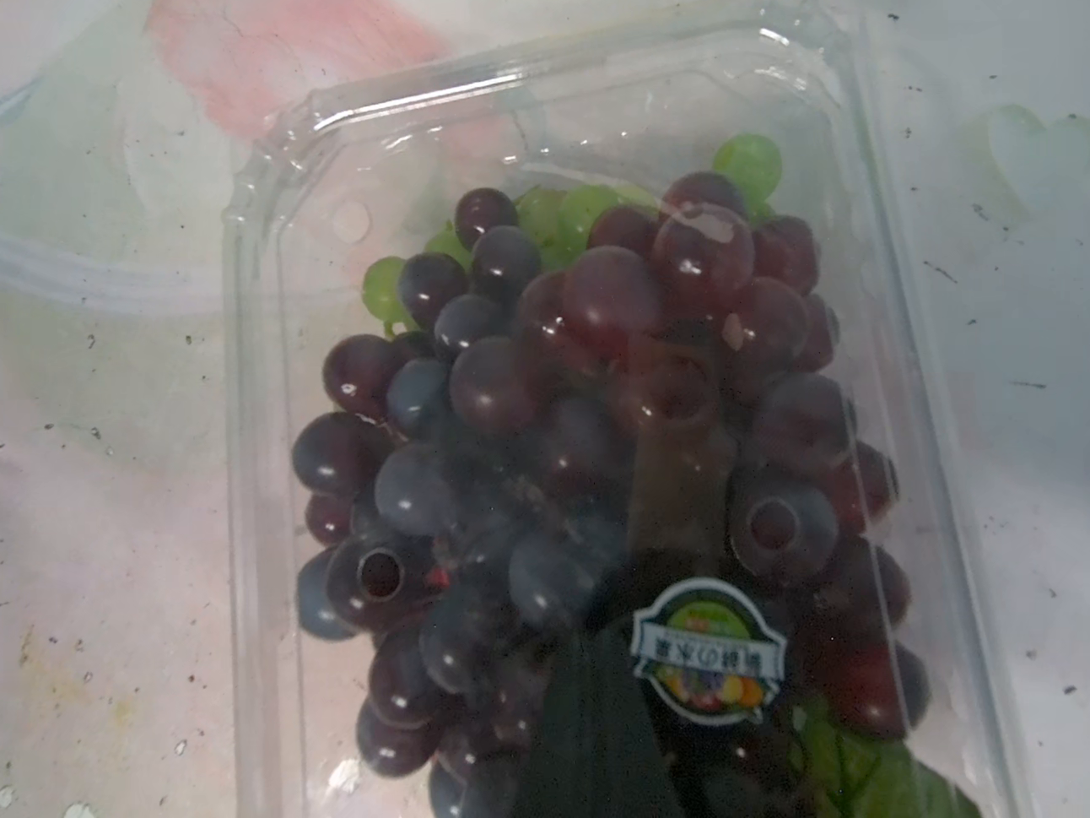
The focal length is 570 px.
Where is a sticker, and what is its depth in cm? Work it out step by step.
Position in the image: (708, 647)
Opposite edges: (664, 701), (755, 605)
Apparent size = sqrt((755 - 664)^2 + (701 - 605)^2) = 132 px
Real size: about 2.1 cm
Distance = focal length * real size / apparent size = 570 * 2.1 / 132 = 9.1 cm
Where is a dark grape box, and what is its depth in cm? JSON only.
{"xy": [601, 570], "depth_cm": 10.5}
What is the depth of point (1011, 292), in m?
0.18
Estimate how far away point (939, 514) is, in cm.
17.2
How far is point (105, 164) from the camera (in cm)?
23.2
